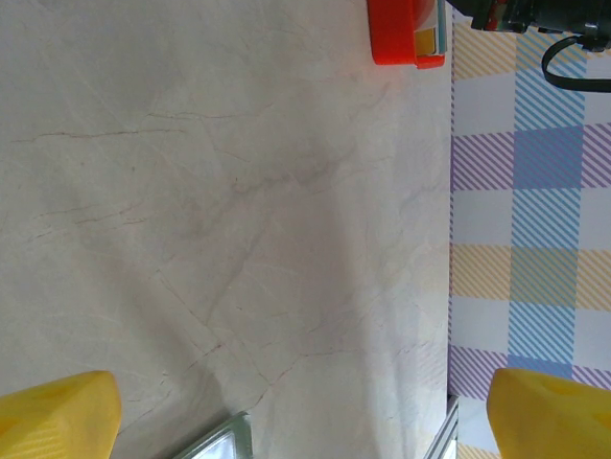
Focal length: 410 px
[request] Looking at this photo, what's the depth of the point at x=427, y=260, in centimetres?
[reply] It's roughly 52.2 centimetres from the lens.
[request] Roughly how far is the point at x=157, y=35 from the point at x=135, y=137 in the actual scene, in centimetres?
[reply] Just about 4.7 centimetres.
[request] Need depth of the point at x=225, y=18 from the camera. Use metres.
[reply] The depth is 0.212 metres.
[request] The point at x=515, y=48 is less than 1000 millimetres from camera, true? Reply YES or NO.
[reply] YES.
